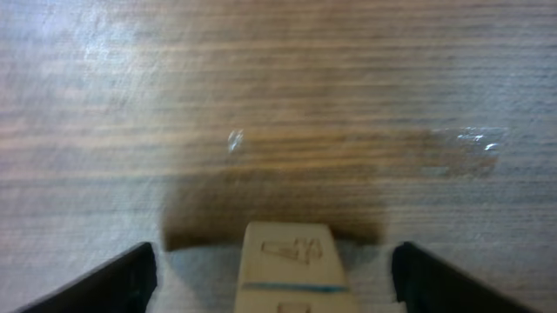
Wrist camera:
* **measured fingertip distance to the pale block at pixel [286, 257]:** 13 mm.
